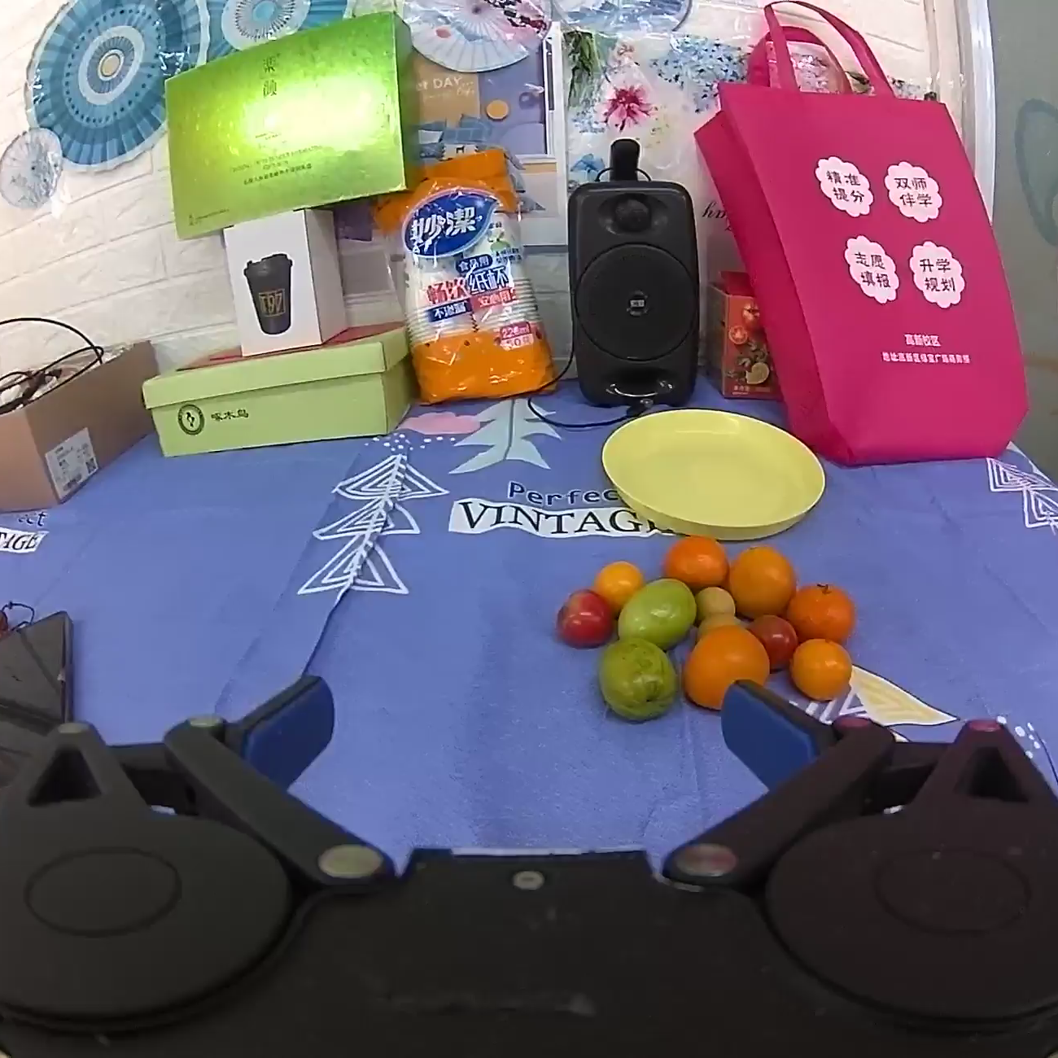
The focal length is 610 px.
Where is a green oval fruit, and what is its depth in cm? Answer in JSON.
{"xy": [636, 674], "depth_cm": 28.3}
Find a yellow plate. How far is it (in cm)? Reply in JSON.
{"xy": [722, 475], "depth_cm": 48.5}
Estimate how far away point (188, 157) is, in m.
0.495
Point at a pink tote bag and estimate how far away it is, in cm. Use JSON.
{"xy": [858, 215], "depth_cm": 48.0}
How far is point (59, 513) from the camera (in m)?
0.507
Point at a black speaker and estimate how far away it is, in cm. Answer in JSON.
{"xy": [631, 229], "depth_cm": 52.2}
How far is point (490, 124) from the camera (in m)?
0.560
